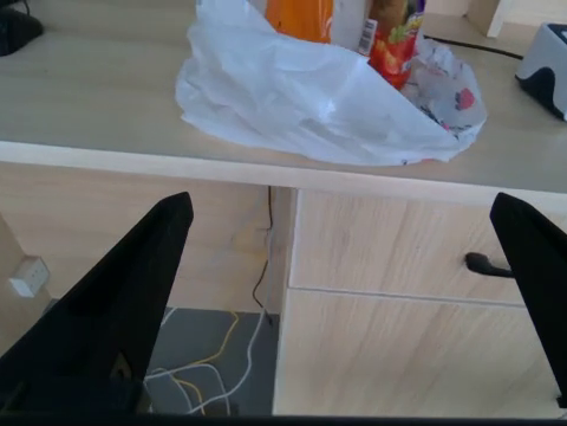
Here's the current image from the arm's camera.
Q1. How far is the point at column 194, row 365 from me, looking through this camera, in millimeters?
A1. 1114 mm

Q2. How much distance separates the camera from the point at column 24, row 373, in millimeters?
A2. 70 mm

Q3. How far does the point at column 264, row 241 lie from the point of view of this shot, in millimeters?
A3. 1006 mm

